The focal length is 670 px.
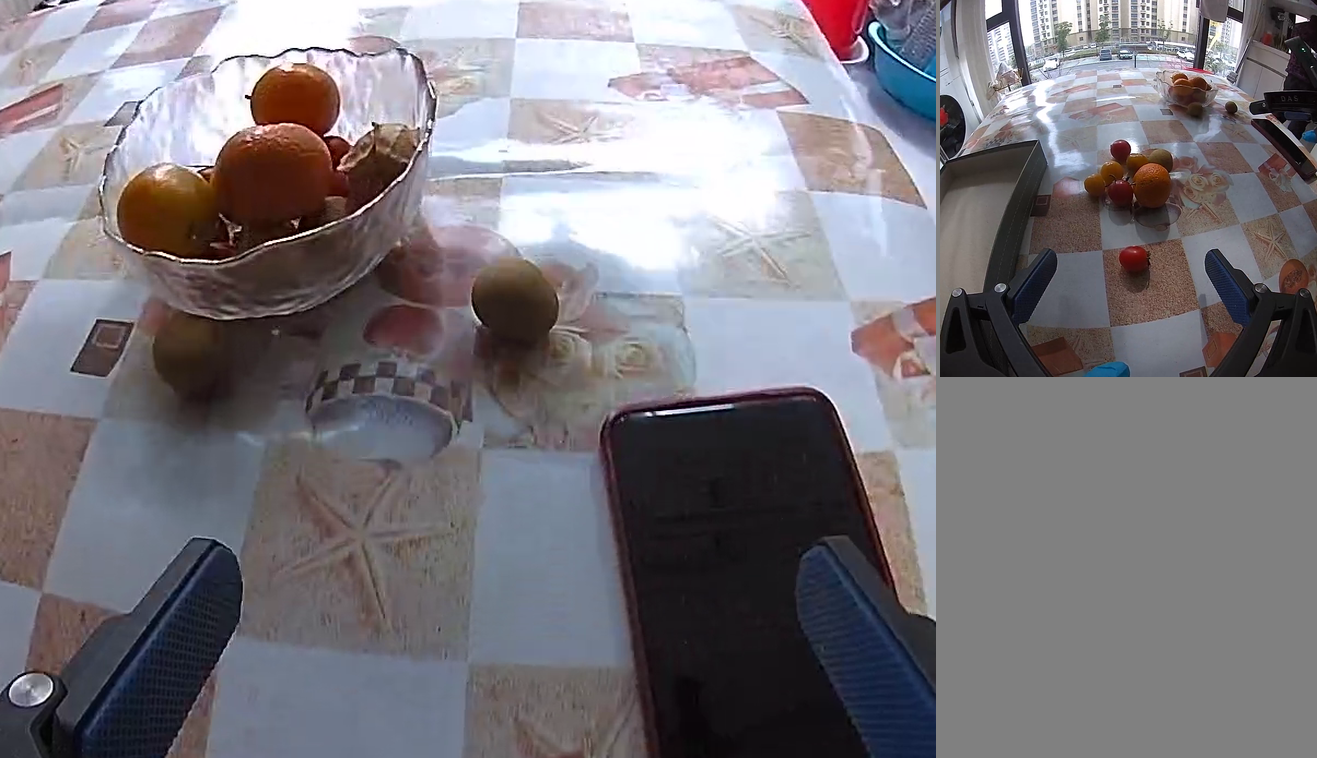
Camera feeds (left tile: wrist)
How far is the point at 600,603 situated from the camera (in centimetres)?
17.0

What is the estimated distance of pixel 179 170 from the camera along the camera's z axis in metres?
0.199

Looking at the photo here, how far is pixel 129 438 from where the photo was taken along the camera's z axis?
0.204m

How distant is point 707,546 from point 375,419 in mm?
105

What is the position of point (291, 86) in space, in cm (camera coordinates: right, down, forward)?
(-6.9, -11.1, 23.5)

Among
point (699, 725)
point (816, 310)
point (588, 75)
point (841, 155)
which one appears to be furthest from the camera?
point (588, 75)

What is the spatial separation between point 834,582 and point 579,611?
86 millimetres

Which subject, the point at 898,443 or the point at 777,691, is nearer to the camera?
the point at 777,691

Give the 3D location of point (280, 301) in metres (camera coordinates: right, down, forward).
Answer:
(-0.060, -0.024, 0.208)

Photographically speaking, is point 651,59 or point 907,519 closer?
point 907,519

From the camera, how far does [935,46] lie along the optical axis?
3.893 ft

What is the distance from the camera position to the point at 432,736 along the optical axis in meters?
0.152

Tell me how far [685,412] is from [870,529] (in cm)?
6.6

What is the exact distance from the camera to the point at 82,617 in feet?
0.554

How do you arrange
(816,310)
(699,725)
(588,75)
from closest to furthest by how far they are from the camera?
1. (699,725)
2. (816,310)
3. (588,75)

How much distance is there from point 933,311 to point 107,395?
1.020 feet

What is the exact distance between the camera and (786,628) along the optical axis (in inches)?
5.94

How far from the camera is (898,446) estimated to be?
186 mm

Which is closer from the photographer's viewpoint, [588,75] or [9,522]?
[9,522]

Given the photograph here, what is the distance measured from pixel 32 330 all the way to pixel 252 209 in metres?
0.123

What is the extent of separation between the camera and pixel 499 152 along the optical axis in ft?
0.916

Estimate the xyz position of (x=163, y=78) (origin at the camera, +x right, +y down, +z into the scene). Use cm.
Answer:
(-18.6, -17.7, 34.3)

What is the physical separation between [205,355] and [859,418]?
21.0cm
